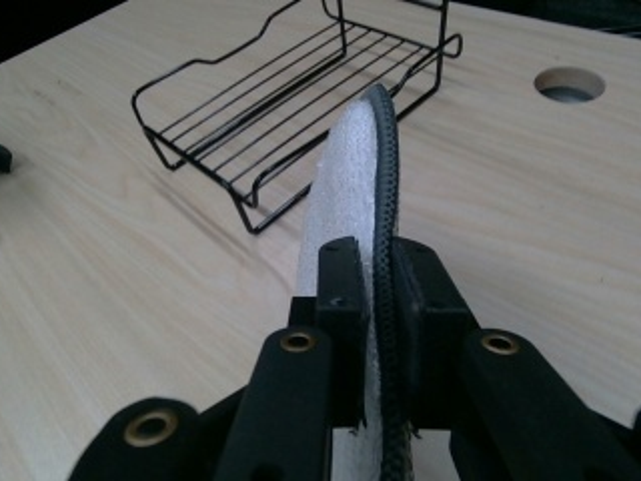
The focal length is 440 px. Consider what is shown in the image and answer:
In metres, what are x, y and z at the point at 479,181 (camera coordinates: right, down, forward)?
(0.102, -0.038, 0.276)

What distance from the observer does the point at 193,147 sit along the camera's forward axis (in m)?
0.350

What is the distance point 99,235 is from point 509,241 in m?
0.269

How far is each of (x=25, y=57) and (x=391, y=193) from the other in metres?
0.582

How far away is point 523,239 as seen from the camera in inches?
9.59

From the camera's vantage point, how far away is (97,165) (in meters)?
0.357

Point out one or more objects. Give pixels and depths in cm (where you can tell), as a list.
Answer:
- rack [289, 91]: 37.8 cm
- slipper [347, 169]

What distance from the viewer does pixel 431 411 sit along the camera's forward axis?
0.256 feet

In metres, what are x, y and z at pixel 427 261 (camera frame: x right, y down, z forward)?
(0.023, 0.004, 0.091)

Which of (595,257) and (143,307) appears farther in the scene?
(143,307)

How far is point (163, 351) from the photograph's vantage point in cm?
23.9

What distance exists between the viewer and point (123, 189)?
0.332 meters

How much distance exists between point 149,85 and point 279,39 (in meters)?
0.140

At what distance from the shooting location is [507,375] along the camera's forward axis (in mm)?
62

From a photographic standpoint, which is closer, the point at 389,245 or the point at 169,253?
the point at 389,245

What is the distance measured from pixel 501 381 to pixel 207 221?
258mm

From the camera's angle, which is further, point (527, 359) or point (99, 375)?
point (99, 375)

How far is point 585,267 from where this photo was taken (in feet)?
0.743
